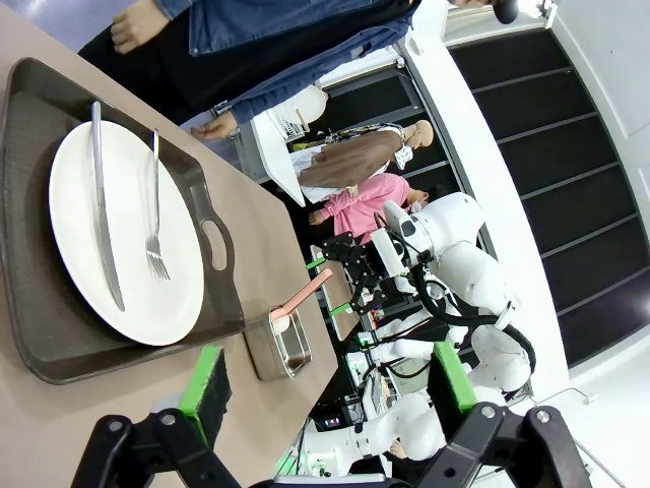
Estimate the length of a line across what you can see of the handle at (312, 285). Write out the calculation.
Physical span ≈ 11.1 cm
Endpoints: (284, 311), (330, 269)
Span in the image = √((330 - 284)² + (311 - 269)²) = 62 px
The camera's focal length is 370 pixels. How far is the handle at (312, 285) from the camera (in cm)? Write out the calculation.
Depth = focal length · physical span / span in the image = 370 · 11.1 / 62 = 66.2 cm
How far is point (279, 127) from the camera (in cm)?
183.0
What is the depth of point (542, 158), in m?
4.324
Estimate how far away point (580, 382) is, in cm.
363.7
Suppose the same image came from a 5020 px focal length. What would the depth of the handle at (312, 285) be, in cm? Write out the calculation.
Depth = focal length · physical span / span in the image = 5020 · 11.1 / 62 = 898.7 cm
